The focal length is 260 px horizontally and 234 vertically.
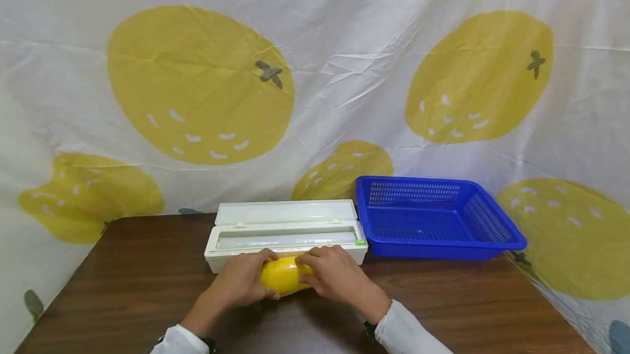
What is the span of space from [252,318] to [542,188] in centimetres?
69.4

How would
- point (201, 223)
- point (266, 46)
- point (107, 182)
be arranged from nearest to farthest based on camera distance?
point (266, 46), point (107, 182), point (201, 223)

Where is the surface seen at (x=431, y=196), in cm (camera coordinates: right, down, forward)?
(34.2, 6.4, 77.2)

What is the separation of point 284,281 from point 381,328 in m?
0.20

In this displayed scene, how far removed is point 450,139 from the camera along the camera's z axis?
2.295 feet

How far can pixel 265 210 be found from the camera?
0.65 meters

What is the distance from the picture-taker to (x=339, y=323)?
48.1 cm

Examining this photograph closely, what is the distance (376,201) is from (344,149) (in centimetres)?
21.8

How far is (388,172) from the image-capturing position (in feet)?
2.49

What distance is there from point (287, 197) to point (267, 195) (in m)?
0.05

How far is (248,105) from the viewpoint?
51.7cm

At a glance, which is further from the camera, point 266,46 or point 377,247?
point 377,247

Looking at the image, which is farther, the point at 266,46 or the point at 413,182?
the point at 413,182

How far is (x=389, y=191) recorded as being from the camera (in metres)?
0.77

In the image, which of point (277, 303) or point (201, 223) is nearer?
point (277, 303)

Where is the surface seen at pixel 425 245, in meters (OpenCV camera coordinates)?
(0.255, 0.175, 0.605)

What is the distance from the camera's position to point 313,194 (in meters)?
0.77

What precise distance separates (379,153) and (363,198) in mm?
148

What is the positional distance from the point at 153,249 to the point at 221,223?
175mm

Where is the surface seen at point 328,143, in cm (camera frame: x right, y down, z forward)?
(3.2, -8.6, 61.5)

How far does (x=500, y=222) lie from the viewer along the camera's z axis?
0.64m

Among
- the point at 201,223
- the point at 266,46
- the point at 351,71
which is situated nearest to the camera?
the point at 266,46

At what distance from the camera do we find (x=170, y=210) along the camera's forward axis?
68.7 cm
